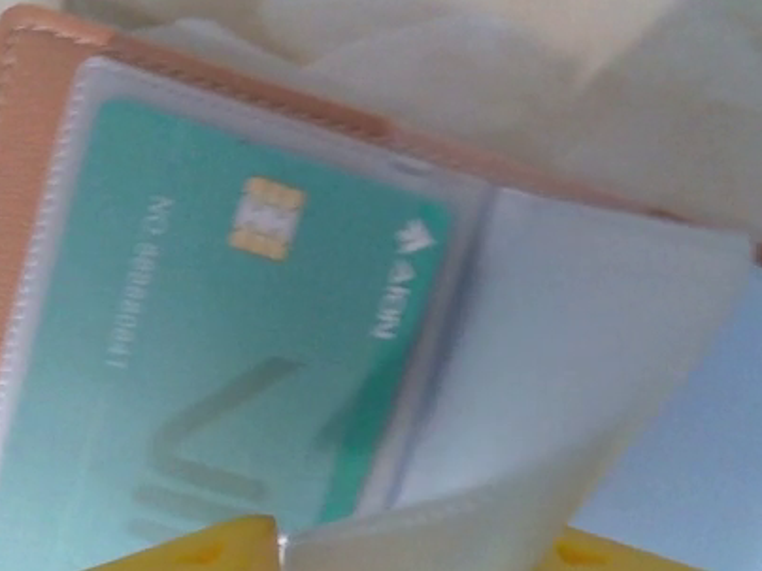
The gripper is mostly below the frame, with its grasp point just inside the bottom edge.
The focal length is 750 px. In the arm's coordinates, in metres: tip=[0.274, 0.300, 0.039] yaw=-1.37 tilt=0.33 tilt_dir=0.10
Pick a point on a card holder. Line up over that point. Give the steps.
Card holder: at (40, 48)
Where the gripper would land: (392, 553)
Error right in the picture ≈ -0.052 m
Error up in the picture ≈ 0.067 m
Picture right, in the arm's axes = (cos(yaw), sin(yaw)) = (cos(-1.37), sin(-1.37)) = (0.199, -0.980)
Picture up, in the arm's axes = (-sin(yaw), cos(yaw)) = (0.980, 0.199)
Move = error right · picture right + error up · picture up = -0.052 · (0.199, -0.980) + 0.067 · (0.980, 0.199) = (0.055, 0.064) m
Target = tip + move = (0.274, 0.300) + (0.055, 0.064) = (0.329, 0.364) m
Distance to move = √(0.055² + 0.064²) = 0.084 m
Lined up to begin with (within 0.02 m)? 0.084 ≥ 0.02, so no
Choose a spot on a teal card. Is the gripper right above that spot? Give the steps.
Teal card: at (232, 308)
Where the gripper would land: (392, 553)
Error right in the picture ≈ -0.022 m
Error up in the picture ≈ 0.028 m
Picture right, in the arm's axes = (cos(yaw), sin(yaw)) = (cos(-1.37), sin(-1.37)) = (0.199, -0.980)
Picture up, in the arm's axes = (-sin(yaw), cos(yaw)) = (0.980, 0.199)
Move = error right · picture right + error up · picture up = -0.022 · (0.199, -0.980) + 0.028 · (0.980, 0.199) = (0.023, 0.027) m
Target = tip + move = (0.274, 0.300) + (0.023, 0.027) = (0.297, 0.327) m
Distance to move = √(0.023² + 0.027²) = 0.035 m
Lined up (within 0.02 m)? 0.035 ≥ 0.02, so no
